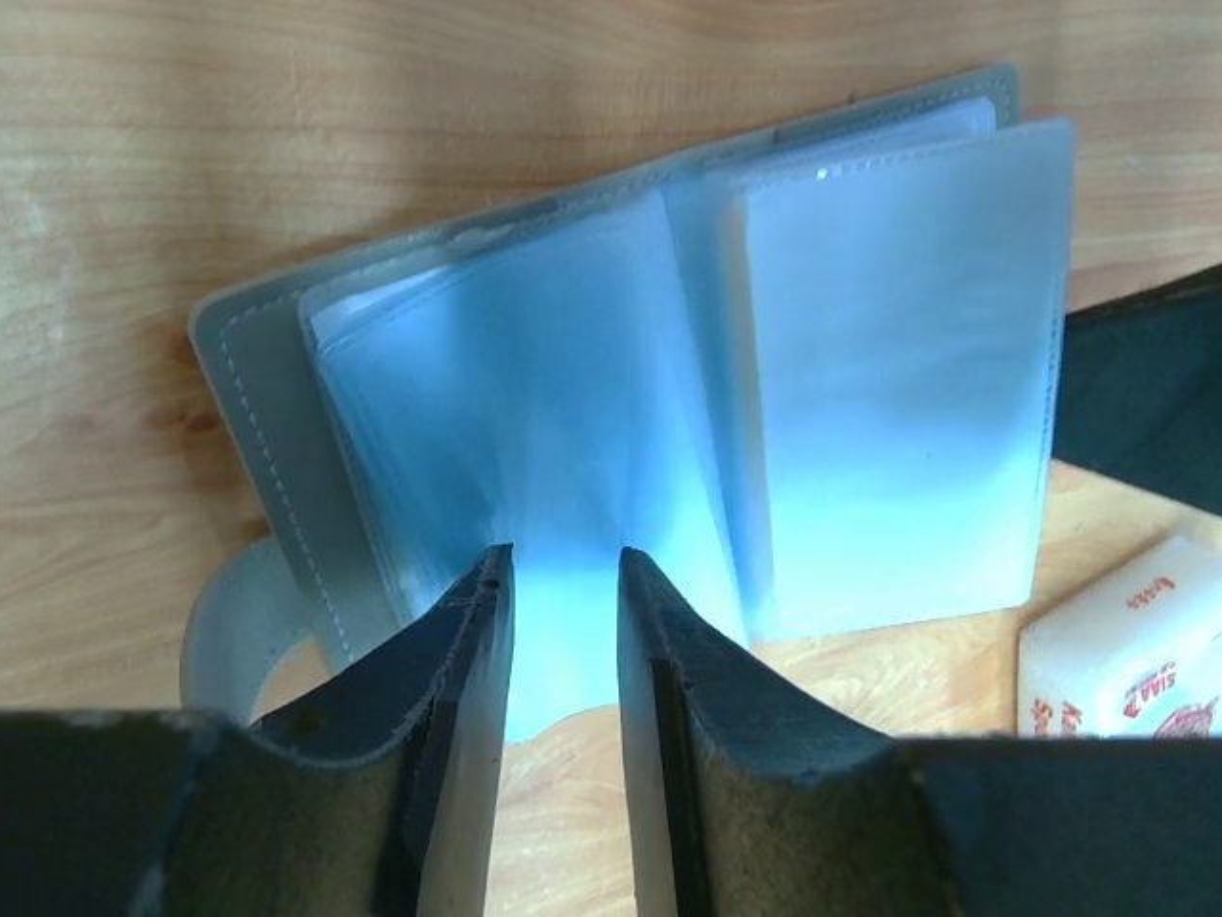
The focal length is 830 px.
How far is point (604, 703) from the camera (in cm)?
16.7
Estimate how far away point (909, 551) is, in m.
0.160
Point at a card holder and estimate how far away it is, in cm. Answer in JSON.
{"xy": [501, 381], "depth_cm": 13.1}
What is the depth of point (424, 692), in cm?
8.2
